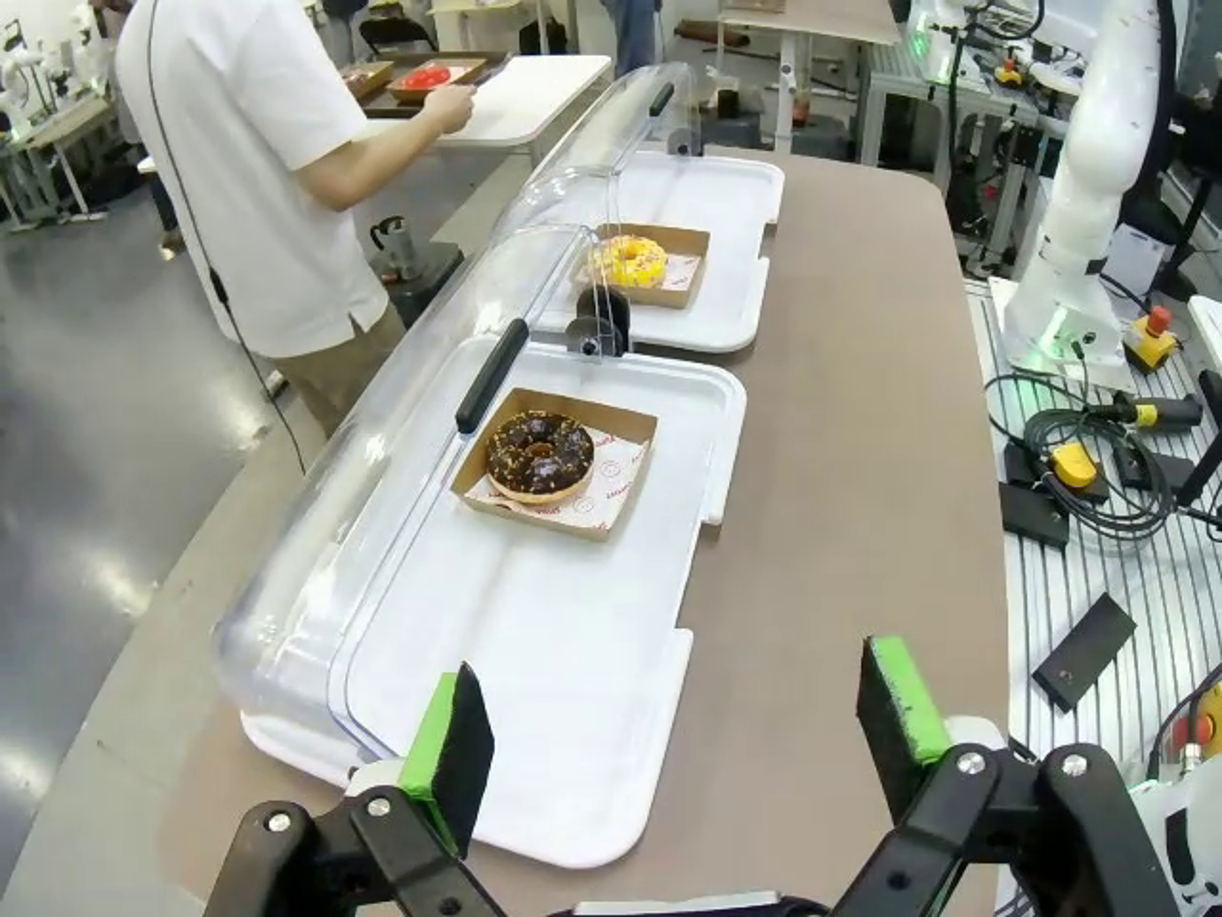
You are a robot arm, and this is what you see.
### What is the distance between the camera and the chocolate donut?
0.582m

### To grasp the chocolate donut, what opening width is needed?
0.089m

